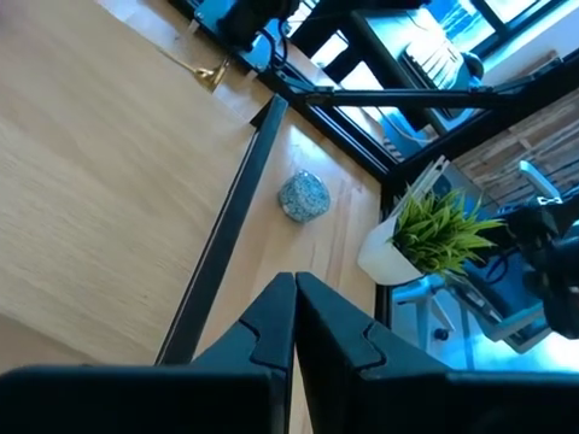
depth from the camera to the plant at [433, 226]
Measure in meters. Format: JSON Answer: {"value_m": 0.480}
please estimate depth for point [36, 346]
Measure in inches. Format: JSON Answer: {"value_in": 10.2}
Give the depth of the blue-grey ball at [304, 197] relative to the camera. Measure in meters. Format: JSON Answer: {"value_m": 0.485}
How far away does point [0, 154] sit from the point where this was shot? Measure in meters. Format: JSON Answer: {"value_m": 0.163}
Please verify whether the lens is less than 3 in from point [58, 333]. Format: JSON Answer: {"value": false}
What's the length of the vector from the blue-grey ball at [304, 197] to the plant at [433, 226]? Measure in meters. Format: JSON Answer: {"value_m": 0.157}
